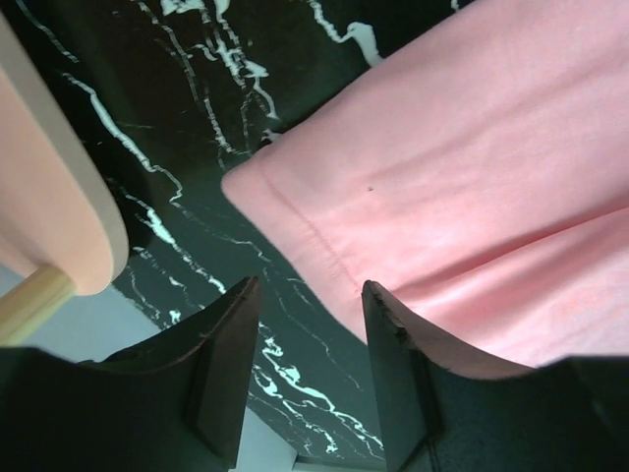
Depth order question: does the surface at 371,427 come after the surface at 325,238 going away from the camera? Yes.
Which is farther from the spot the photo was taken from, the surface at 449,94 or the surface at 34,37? The surface at 34,37.
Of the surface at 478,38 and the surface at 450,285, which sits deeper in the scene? The surface at 450,285.
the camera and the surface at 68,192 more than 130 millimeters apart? Yes.
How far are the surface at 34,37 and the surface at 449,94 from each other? 200 millimeters.
